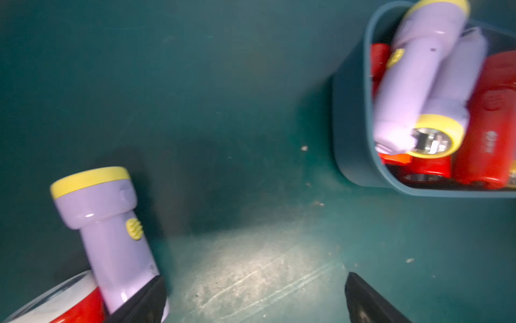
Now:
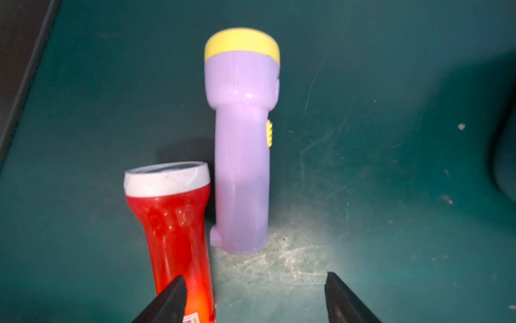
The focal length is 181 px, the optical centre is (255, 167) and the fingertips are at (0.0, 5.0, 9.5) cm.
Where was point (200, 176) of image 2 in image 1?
[77, 291]
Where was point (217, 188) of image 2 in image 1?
[100, 293]
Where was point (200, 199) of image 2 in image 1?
[87, 307]
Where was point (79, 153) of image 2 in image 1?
out of view
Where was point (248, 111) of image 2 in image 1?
[107, 223]
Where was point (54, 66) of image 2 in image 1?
out of view
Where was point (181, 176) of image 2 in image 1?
[52, 304]
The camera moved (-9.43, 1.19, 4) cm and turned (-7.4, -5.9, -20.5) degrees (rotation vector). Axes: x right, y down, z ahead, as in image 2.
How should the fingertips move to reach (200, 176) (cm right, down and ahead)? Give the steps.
Match in image 1: (77, 291)
Lens distortion: small
Without the rotation = (77, 291) rotated by (7.4, 5.9, 20.5) degrees = (95, 195)
Disparity in x = 95 - 200 = -105 px
Pixels from centre = 95 - 255 = -160 px
Depth = (focal length * move right - pixels from centre * move ahead) / disparity = (181 * (-9.43) - (-160) * 4) / (-105) = (-1706.83 - (-640)) / (-105) = -1066.83 / (-105) = 10.2 cm
Right of the camera = (x - centre x) * depth / focal length = (200 - 255) * 10.2 / 181 = -3.1 cm
Down from the camera = (y - centre y) * depth / focal length = (176 - 167) * 10.2 / 181 = 0.5 cm
Offset = (right, down, depth) - fingertips = (-3.1, 0.5, 10.2) - (0.0, 5.0, 9.5) = (-3.1, -4.5, 0.7) cm
Between the fingers? no
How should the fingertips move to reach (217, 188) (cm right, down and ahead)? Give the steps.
Match in image 1: (100, 293)
Lens distortion: small
Without the rotation = (100, 293) rotated by (7.4, 5.9, 20.5) degrees = (112, 204)
Disparity in x = 112 - 217 = -105 px
Pixels from centre = 112 - 255 = -143 px
Depth = (focal length * move right - pixels from centre * move ahead) / disparity = (181 * (-9.43) - (-143) * 4) / (-105) = (-1706.83 - (-572)) / (-105) = -1134.83 / (-105) = 10.8 cm
Right of the camera = (x - centre x) * depth / focal length = (217 - 255) * 10.8 / 181 = -2.3 cm
Down from the camera = (y - centre y) * depth / focal length = (188 - 167) * 10.8 / 181 = 1.3 cm
Offset = (right, down, depth) - fingertips = (-2.3, 1.3, 10.8) - (0.0, 5.0, 9.5) = (-2.3, -3.7, 1.3) cm
Between the fingers? no
